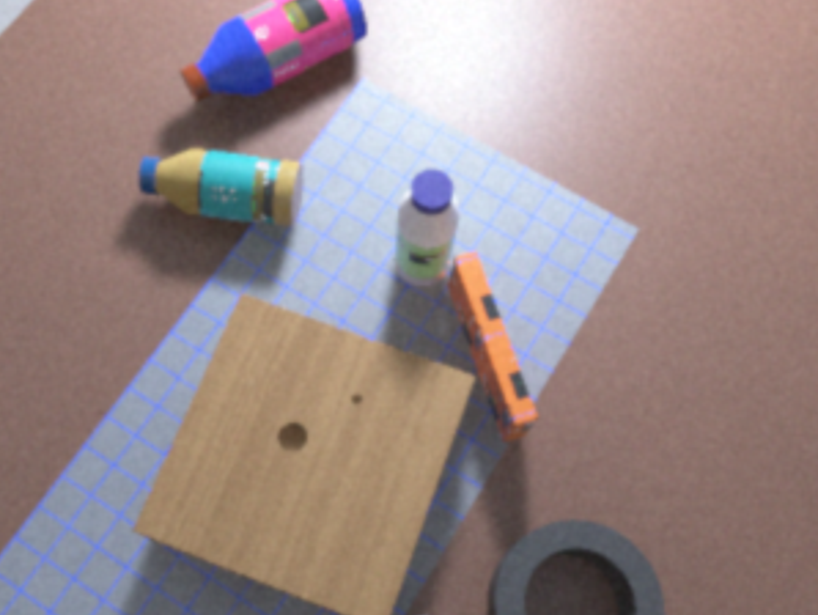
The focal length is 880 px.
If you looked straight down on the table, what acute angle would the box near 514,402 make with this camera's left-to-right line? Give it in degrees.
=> approx. 72 degrees
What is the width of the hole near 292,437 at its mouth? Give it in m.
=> approx. 0.02 m
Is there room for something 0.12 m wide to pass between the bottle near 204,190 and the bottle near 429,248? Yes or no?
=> no
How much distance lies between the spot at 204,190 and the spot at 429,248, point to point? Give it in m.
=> approx. 0.19 m
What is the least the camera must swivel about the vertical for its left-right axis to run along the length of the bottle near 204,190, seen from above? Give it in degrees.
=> approx. 7 degrees
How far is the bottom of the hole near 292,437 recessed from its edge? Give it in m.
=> approx. 0.01 m
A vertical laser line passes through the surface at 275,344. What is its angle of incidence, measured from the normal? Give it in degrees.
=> approx. 0 degrees
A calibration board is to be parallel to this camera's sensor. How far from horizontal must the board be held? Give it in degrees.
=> approx. 21 degrees
